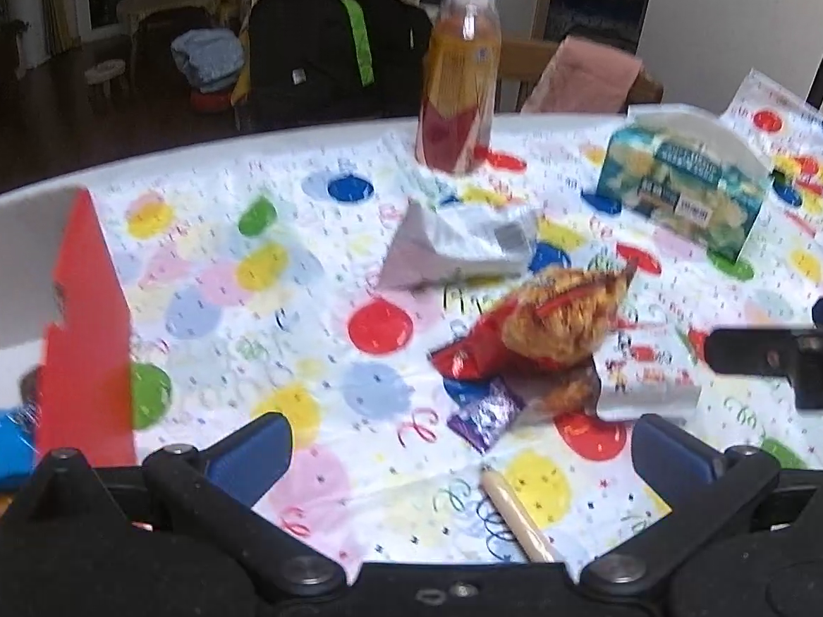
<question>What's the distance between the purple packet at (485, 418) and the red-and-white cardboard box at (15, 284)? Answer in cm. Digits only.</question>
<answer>31.5</answer>
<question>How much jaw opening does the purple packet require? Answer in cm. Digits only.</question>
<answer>2.5</answer>
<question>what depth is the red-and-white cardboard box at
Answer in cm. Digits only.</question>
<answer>25.0</answer>
